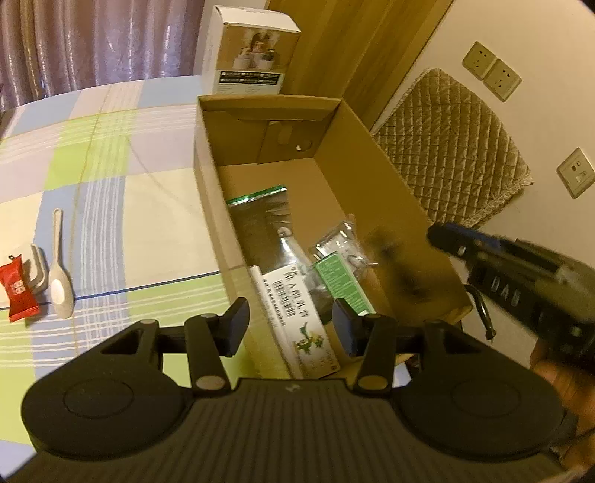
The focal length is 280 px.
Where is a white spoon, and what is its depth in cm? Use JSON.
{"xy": [60, 289], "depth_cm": 23.2}
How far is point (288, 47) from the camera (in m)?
0.389
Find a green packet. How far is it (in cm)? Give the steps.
Location: (335, 274)
Endpoints: (332, 295), (356, 280)
Apparent size = √((356 − 332)² + (295 − 280)²) = 28 px
True size ≈ 3.0 cm
Depth = focal length × true size ÷ apparent size = 280 × 3.0 ÷ 28 = 30.0 cm
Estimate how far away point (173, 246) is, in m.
0.323
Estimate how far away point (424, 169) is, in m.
0.682
